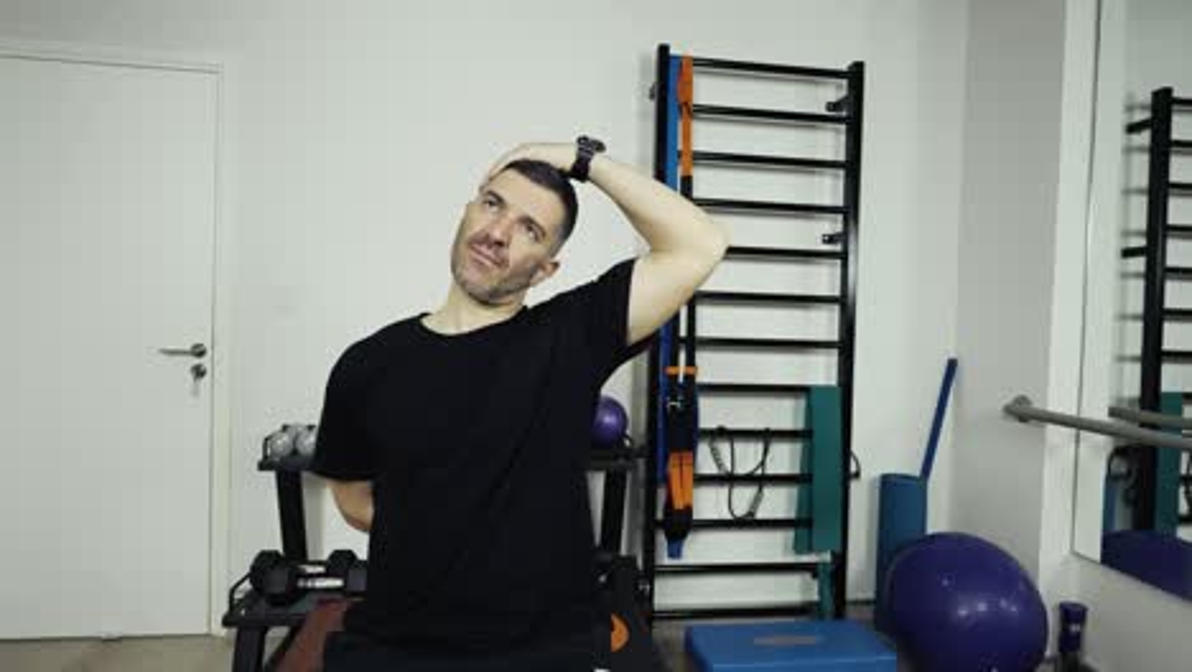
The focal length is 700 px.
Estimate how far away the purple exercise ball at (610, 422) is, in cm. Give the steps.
Edges: (611, 396), (607, 448)
True span ≈ 18.0 cm
Apparent span = √((611 − 607)² + (448 − 396)²) = 52 px
Distance from the camera = focal length × true span ÷ apparent span = 700 × 18.0 ÷ 52 = 242.3 cm
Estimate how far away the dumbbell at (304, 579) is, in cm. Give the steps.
Edges: (244, 578), (366, 577)
True span ≈ 31.1 cm
Apparent span = √((366 − 244)² + (578 − 577)²) = 122 px
Distance from the camera = focal length × true span ÷ apparent span = 700 × 31.1 ÷ 122 = 178.4 cm
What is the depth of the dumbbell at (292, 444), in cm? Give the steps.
Edges: (262, 442), (315, 442)
True span ≈ 17.6 cm
Apparent span = 315 − 262 = 53 px
Distance from the camera = focal length × true span ÷ apparent span = 700 × 17.6 ÷ 53 = 232.5 cm
